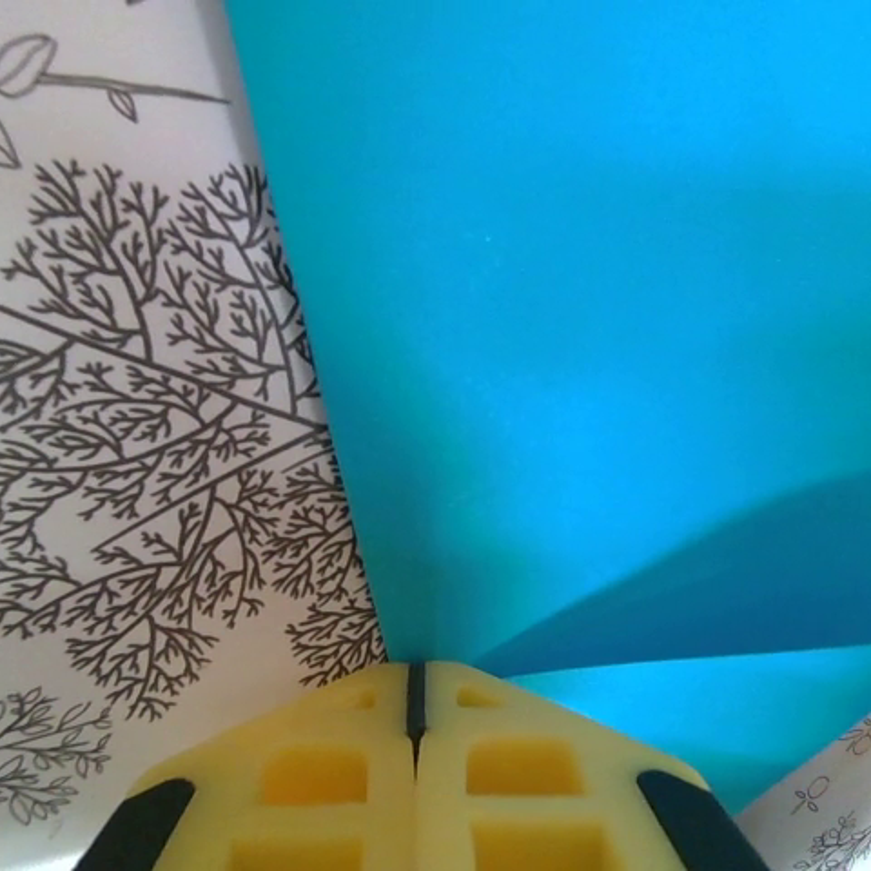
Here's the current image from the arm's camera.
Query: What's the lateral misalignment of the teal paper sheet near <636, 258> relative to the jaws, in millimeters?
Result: right 26 mm
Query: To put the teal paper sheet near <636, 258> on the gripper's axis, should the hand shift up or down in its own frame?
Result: up
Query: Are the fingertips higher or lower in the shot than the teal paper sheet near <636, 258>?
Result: lower
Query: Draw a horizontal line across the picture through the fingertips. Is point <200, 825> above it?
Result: no
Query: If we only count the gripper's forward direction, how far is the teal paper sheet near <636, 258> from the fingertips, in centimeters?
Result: 1.5 cm
